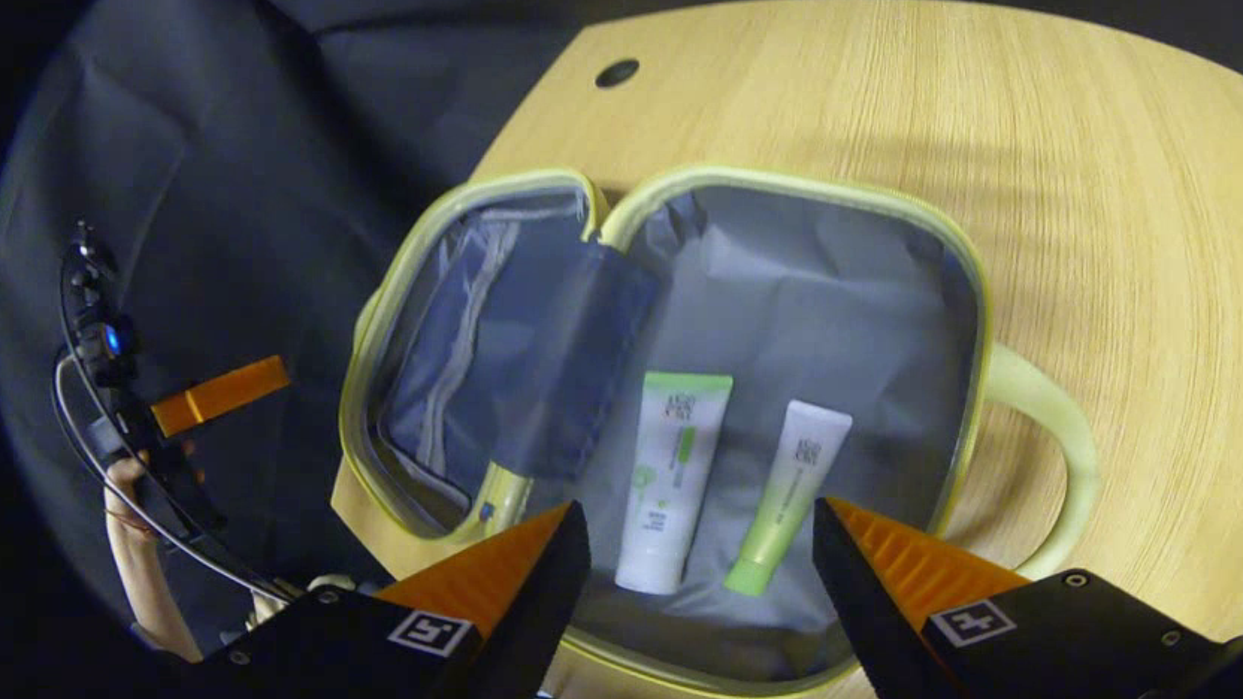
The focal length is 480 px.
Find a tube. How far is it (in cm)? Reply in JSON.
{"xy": [686, 401], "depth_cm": 27.3}
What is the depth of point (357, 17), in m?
0.439
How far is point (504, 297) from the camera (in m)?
0.358
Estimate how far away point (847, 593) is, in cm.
10.1
